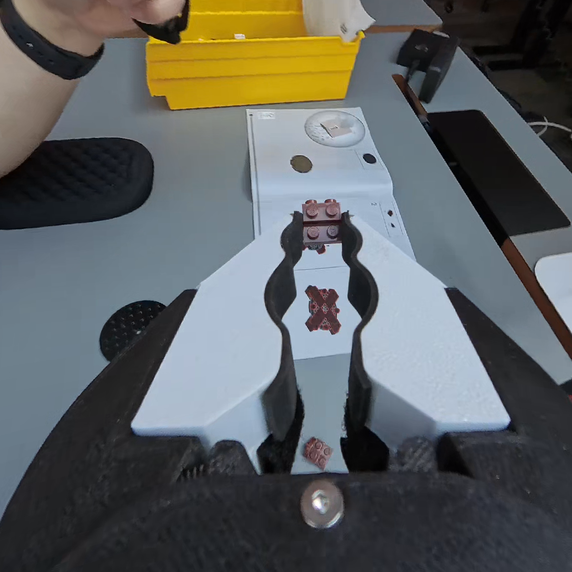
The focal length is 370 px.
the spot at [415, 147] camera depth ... 19.4 in
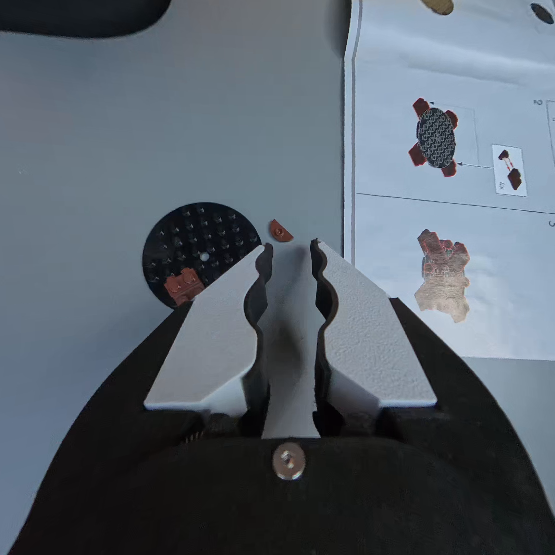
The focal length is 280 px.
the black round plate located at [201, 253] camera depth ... 6.1 in
